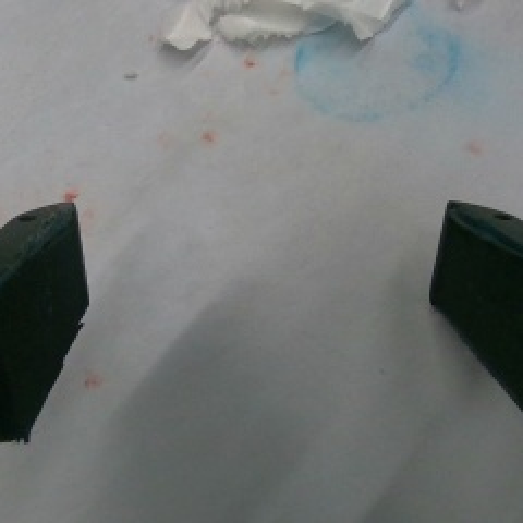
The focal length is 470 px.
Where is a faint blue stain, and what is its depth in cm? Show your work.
Position in the image: (371, 81)
Endpoints: (296, 87), (460, 50)
Size in the image = sqrt((460 - 296)**2 + (87 - 50)**2) = 168 px
Physical size ~ 4.5 cm
Distance = focal length * physical size / size in the image = 470 * 4.5 / 168 = 12.6 cm
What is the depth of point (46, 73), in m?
0.17
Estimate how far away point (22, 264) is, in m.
0.07
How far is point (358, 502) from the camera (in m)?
0.09
